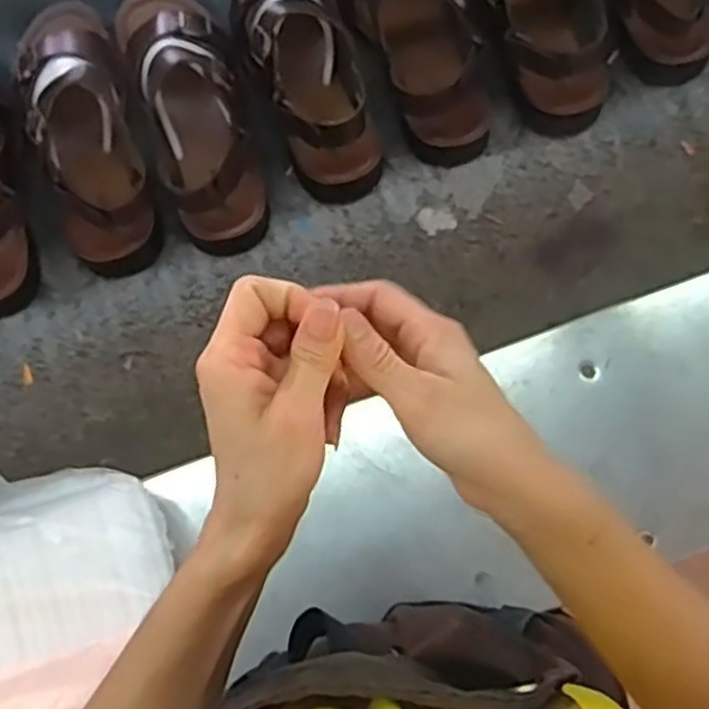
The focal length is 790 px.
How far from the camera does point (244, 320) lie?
332 mm

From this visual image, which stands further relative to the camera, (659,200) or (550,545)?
(659,200)

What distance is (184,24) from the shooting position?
77.0 centimetres

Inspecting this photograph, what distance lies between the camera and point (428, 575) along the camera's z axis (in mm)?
664

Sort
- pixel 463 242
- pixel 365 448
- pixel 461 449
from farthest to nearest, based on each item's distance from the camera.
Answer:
pixel 463 242 → pixel 365 448 → pixel 461 449

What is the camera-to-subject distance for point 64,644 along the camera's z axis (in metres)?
0.566

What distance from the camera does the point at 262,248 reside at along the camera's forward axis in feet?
2.502

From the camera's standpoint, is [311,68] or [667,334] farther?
[311,68]

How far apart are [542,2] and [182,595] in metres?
0.691

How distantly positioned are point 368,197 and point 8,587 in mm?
473

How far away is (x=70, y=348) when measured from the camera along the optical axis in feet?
2.441

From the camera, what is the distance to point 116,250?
74.5 cm

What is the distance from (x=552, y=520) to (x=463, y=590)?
1.089ft

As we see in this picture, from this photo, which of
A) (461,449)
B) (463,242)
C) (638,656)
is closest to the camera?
(461,449)

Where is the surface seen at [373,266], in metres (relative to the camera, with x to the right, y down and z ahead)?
(0.018, -0.085, 0.767)

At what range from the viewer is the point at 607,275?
0.748 m

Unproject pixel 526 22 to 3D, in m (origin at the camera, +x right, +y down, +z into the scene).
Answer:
(0.167, -0.324, 0.781)

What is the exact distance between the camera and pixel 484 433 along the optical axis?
1.110ft

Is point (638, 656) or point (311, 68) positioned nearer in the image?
point (638, 656)

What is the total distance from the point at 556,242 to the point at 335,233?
0.214 meters

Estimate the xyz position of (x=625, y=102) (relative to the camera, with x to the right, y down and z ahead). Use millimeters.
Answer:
(275, -256, 812)

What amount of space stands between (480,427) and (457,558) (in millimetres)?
353

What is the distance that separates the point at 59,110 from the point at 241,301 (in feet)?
1.681
